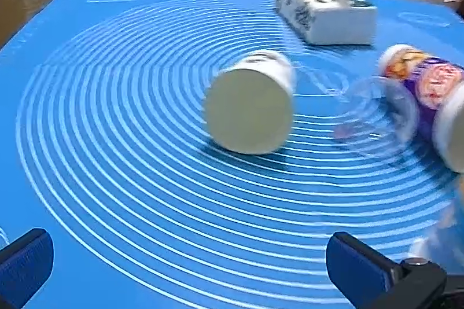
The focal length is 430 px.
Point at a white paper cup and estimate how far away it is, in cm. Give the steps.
Pixel: (250, 99)
Opposite edges: (205, 99), (293, 103)
Span in the image = √((293 − 205)² + (103 − 99)²) = 88 px
Physical span ≈ 6.3 cm
Distance from the camera = focal length × physical span ÷ span in the image = 430 × 6.3 ÷ 88 = 30.8 cm
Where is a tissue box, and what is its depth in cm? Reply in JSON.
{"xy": [321, 21], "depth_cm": 47.6}
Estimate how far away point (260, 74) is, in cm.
29.4
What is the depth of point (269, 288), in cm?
22.9
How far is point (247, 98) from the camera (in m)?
0.304
